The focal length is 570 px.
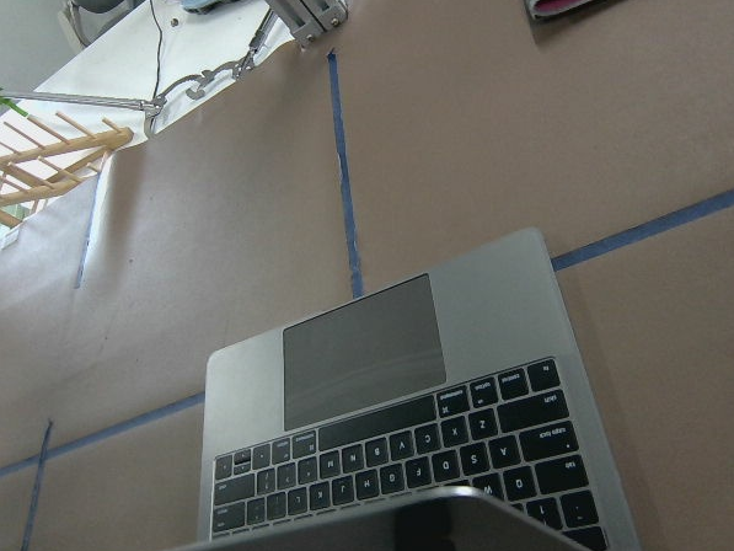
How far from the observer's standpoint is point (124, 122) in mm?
1031

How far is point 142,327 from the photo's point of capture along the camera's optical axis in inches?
23.54

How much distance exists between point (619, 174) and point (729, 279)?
3.92 inches

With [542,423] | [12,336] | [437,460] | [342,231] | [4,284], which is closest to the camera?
[542,423]

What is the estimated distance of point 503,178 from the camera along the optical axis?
0.424 m

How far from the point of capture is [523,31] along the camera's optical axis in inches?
18.74

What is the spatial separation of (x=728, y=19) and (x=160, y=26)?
1.087 m

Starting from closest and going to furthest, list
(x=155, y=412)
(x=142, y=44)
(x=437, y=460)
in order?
(x=437, y=460)
(x=155, y=412)
(x=142, y=44)

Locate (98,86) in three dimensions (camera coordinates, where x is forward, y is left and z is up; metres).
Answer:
(1.209, 0.569, 0.401)

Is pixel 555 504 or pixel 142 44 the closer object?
pixel 555 504

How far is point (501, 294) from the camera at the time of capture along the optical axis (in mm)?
376

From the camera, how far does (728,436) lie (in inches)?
11.12

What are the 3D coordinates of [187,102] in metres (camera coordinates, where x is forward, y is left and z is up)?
(0.952, 0.300, 0.289)

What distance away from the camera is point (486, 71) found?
18.88 inches

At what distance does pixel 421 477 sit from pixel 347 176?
27.8 centimetres

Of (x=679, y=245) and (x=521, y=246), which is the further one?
(x=521, y=246)

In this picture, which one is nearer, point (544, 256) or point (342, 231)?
point (544, 256)

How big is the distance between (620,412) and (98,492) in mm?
458

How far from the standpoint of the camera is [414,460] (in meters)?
0.360

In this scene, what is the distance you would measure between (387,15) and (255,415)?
42.1cm

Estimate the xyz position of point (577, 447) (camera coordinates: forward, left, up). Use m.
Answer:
(0.311, -0.115, -0.094)

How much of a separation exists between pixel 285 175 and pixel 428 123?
0.526 ft

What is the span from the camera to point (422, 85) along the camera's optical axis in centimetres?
51.6
